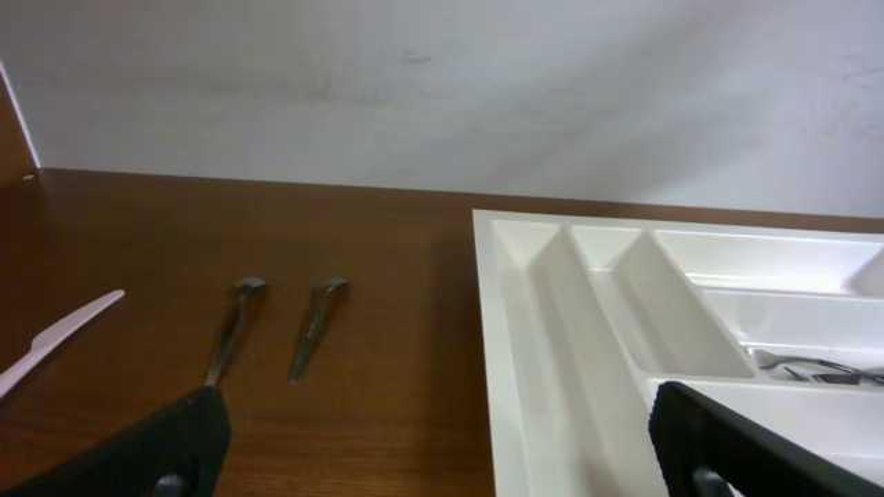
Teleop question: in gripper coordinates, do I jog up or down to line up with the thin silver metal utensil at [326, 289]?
You'd move down.
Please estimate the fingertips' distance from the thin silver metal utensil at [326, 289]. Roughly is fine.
Close to 34 cm.
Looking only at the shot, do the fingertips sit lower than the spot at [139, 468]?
No.
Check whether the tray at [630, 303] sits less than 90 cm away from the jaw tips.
yes
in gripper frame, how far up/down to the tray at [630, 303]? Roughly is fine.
It's 16 cm down.
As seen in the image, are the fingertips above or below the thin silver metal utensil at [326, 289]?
In the image, the fingertips are below the thin silver metal utensil at [326, 289].
